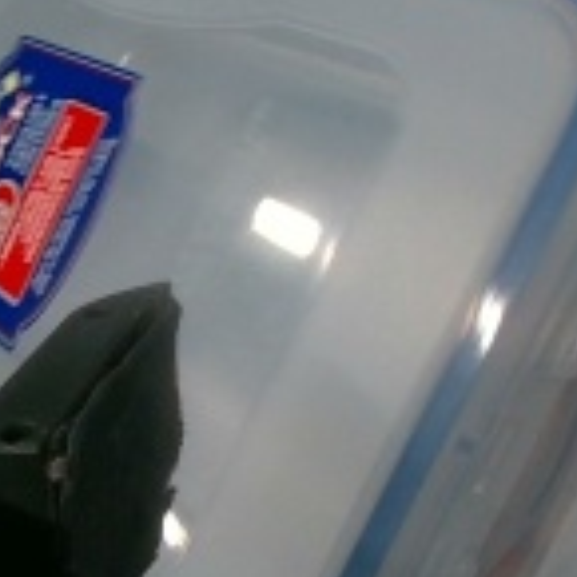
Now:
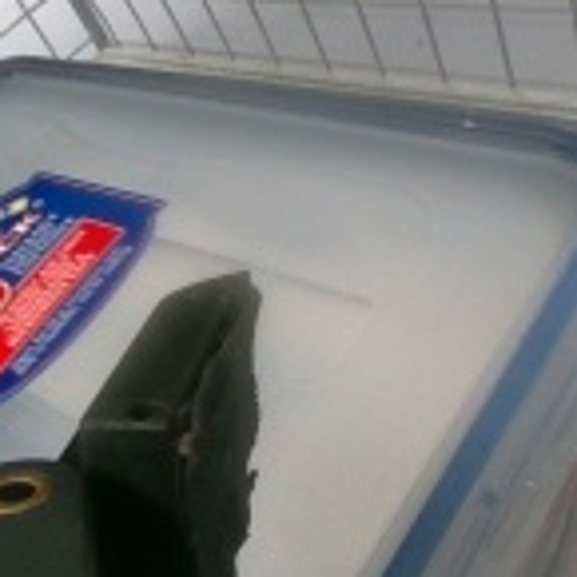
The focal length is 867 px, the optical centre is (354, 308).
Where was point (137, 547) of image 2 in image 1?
on the gripper
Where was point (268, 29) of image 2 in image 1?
out of view
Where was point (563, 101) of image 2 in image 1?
out of view
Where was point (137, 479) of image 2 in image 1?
on the gripper
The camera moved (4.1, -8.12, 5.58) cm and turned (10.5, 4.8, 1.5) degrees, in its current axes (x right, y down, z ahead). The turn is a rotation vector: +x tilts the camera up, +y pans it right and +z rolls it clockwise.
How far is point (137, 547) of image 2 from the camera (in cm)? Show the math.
In image 1: it moves with the camera, so can't triangulate
Depth by eye ≈ 7.4 cm
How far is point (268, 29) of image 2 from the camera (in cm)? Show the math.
In image 1: out of view, so can't triangulate
Depth by eye ≈ 35.8 cm
